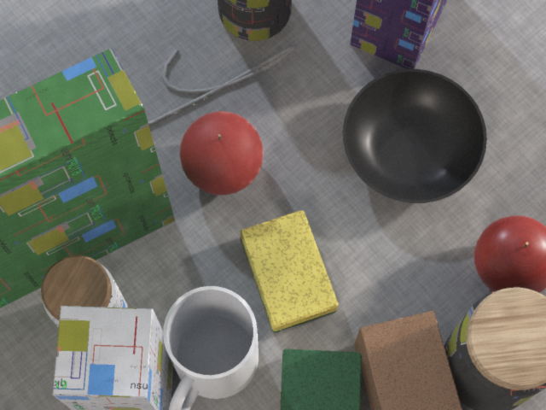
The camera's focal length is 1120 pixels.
Question: The mug at (x=211, y=344) and the box at (x=112, y=360): which of them is farther from the lens? Format: JSON
Answer: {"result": "mug"}

Question: Tell me how far into the scene the sponge at (x=288, y=271) sits, measured from the camera. Report lengths in cm. Format: JSON
Answer: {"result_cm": 102.9}

Question: distance from camera to the jar at (x=500, y=350), in cm? Format: JSON
Answer: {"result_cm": 89.7}

Question: What depth does the camera see the spot at pixel (x=169, y=374) at, in cm? Format: JSON
Answer: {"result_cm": 99.4}

Question: How much distance separates the camera from the spot at pixel (x=325, y=330), in cm? Format: JSON
Answer: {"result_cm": 103.8}

Question: How far is the spot at pixel (x=528, y=31) from where the picture was taken, in cm? Format: JSON
Answer: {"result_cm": 113.3}

Question: how far away is the spot at pixel (x=535, y=275) from the camera in this shot
Report lengths in cm. Format: JSON
Answer: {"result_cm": 99.1}

